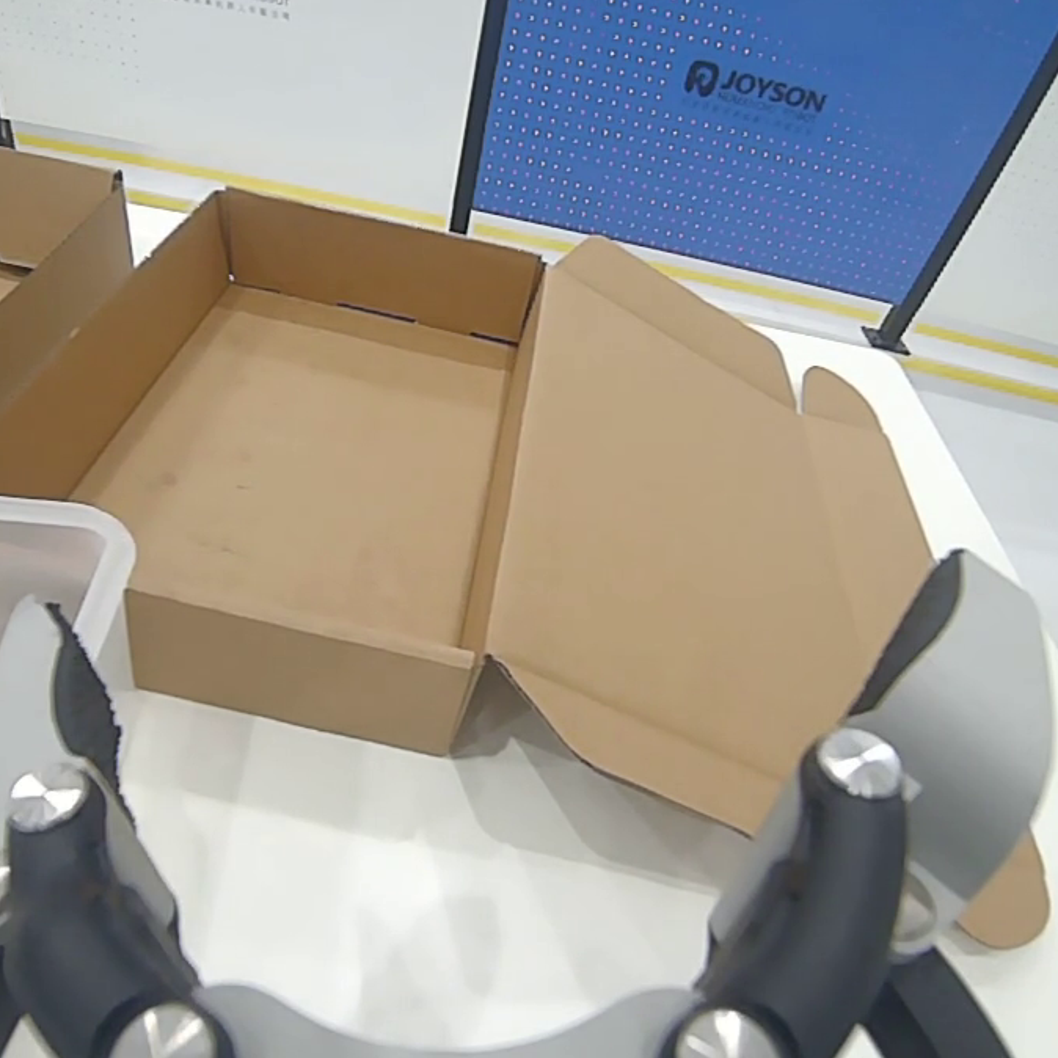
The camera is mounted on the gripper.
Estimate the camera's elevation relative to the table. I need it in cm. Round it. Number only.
28

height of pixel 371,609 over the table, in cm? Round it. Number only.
0

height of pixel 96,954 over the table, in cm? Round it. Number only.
20

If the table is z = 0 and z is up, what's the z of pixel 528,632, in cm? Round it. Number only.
6

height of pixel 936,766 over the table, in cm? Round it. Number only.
21

